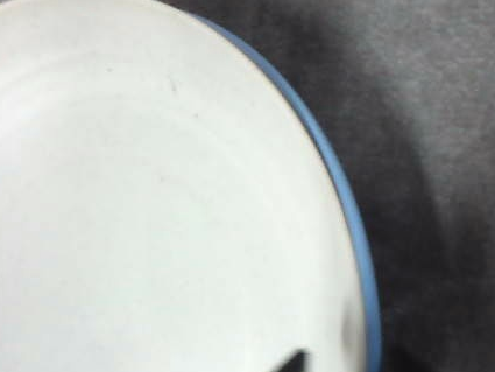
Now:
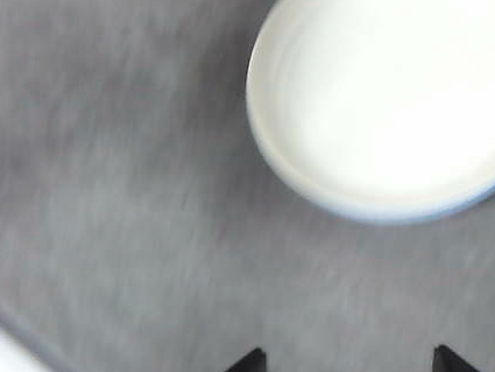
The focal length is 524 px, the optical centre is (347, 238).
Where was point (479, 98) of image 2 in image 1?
[236, 335]
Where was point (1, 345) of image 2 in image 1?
out of view
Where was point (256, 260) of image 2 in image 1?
out of view
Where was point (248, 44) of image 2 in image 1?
out of view
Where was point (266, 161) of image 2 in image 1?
out of view
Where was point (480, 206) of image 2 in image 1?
out of view
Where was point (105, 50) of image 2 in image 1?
out of view
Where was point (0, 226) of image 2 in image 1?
out of view
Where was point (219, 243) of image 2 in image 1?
out of view
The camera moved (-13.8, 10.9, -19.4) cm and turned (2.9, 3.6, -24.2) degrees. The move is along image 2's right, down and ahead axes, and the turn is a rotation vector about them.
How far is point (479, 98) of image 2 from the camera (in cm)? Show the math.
Same point in image 1: (236, 335)
Lens distortion: small
Corrected for the turn = (236, 335) rotated by (-2.9, -3.6, 24.2) degrees = (164, 301)
Parallax in x = 164 − 479 = -315 px
Pixels from centre = 164 − 347 = -183 px
Depth = (focal length × move right − pixels from centre × move ahead) / parallax = (524 × (-13.8) − (-183) × (-19.4)) / (-315) = (-7231.2 − 3550.2) / (-315) = -10781.4 / (-315) = 34.2 cm
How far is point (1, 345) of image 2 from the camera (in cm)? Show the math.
Same point in image 1: out of view, so can't triangulate
Depth by eye ≈ 40.6 cm
